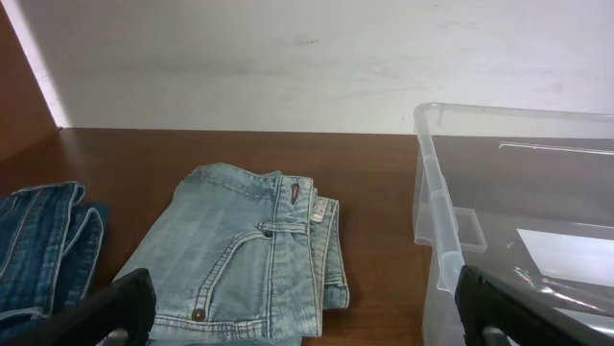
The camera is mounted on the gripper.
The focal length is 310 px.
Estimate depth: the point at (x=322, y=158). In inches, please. 21.3 in
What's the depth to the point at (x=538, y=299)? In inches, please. 11.3 in
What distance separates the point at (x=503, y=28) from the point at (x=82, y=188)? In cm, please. 66.0 cm
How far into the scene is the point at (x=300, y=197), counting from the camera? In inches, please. 14.0 in
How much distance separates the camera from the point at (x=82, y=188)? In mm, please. 346 mm
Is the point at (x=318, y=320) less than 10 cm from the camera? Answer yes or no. No
